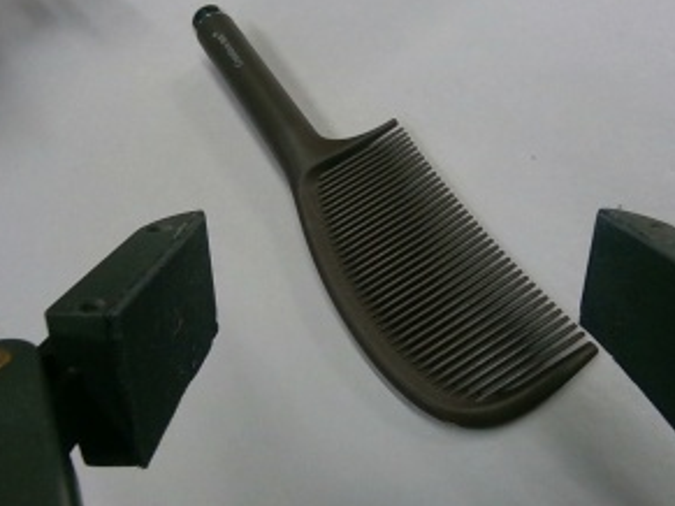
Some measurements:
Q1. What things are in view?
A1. Comb, two gripper jaws, pale surface

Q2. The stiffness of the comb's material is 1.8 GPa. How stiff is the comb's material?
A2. The comb's material has a stiffness of 1.8 GPa.

Q3. How far does the camera sit from the surface at (328, 342)? Measure in inches. Tell me briefly.
A3. Looks like 6.2 inches.

Q4. What's the as-the-crow-flies distance from the comb at (409, 258) to the surface at (423, 223)? Measure in inches. Tell me briefly.
A4. Just about 0.5 inches.

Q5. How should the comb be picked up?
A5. Grip it gently by the handle to avoid bending the teeth.

Q6. What distance separates the comb at (409, 258) from the camera? Measure in inches. Tell me briefly.
A6. 6.4 inches or so.

Q7. How far is it from the surface at (161, 240) over to the surface at (432, 244)? Measure in inches. Tell me briefly.
A7. 3.7 inches or so.

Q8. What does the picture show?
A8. A dark comb with a handle lies on a pale surface between two black gripper jaws.

